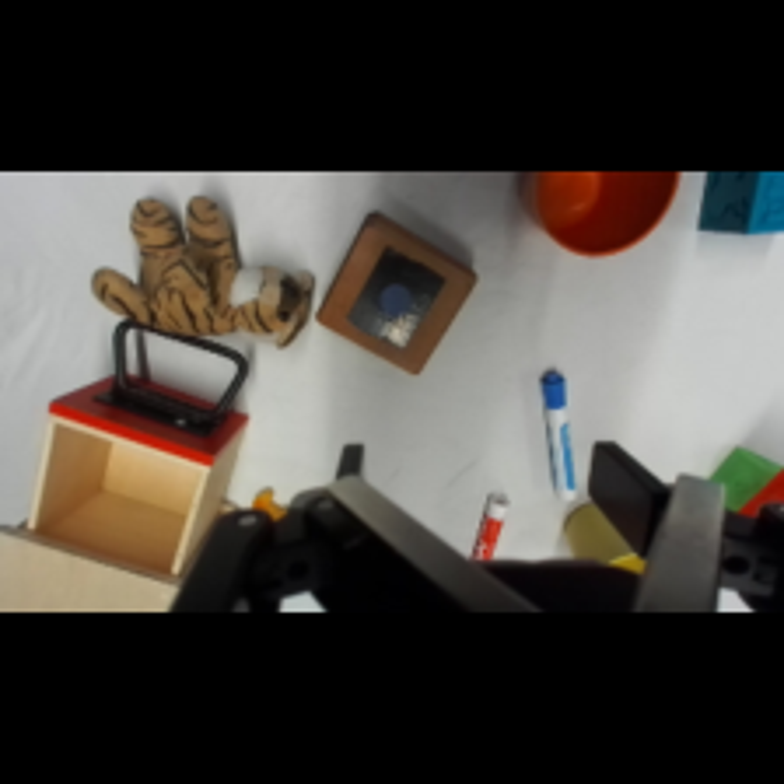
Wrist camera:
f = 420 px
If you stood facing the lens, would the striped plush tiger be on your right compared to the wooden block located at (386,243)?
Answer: yes
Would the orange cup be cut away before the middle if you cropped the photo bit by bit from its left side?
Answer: no
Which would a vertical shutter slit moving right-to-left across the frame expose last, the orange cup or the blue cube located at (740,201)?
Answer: the orange cup
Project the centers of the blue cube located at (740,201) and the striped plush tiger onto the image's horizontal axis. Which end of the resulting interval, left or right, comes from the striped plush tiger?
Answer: left
